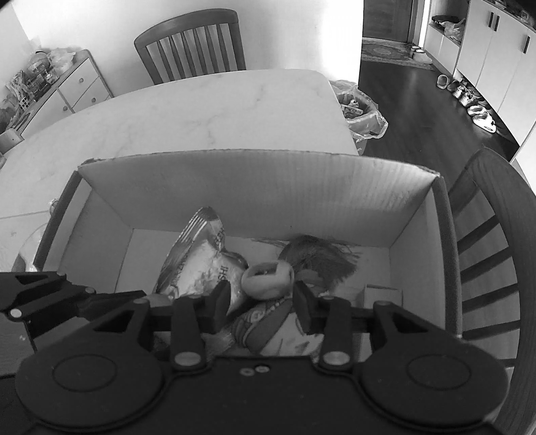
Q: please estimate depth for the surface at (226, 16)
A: 28.3 inches
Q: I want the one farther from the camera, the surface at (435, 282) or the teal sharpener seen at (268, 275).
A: The teal sharpener seen at (268, 275)
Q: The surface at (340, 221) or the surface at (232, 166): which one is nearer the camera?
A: The surface at (232, 166)
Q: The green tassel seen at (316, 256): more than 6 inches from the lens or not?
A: Yes
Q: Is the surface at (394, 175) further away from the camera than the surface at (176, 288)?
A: No
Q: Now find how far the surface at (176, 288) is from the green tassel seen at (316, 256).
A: 4.4 inches
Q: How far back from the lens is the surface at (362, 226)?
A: 7.3 inches
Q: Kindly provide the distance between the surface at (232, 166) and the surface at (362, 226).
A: 4.3 inches
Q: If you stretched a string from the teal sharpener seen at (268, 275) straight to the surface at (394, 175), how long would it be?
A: 4.1 inches
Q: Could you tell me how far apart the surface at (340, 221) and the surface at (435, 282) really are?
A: 3.6 inches
